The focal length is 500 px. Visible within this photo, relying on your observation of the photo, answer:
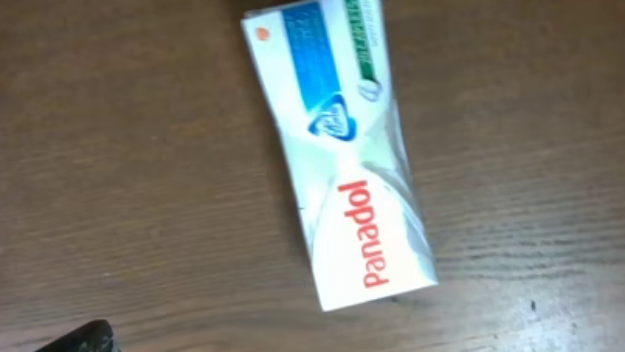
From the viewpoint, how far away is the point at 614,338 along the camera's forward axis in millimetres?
240

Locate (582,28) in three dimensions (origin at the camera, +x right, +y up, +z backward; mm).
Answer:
(117, 64, -206)

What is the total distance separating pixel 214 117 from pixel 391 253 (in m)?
0.094

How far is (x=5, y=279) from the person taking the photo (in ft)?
0.788

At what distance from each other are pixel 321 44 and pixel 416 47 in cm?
5.3

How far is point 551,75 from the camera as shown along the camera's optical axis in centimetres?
21.1

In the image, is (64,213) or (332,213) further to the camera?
(64,213)

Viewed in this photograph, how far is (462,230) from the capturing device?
0.229 m

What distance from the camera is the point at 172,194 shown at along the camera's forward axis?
0.749 feet

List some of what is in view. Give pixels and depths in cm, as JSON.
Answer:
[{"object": "Panadol box", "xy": [338, 193], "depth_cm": 19.1}]

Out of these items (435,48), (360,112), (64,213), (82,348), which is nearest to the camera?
(82,348)

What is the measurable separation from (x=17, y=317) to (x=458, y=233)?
207 millimetres

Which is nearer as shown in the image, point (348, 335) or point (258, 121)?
point (258, 121)

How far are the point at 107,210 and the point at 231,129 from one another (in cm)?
6.6

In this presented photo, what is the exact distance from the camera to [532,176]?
0.222 meters

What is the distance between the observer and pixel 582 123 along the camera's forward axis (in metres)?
0.215

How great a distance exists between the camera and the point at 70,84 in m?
0.218

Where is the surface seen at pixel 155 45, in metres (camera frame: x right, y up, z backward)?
(-0.064, 0.054, -0.213)
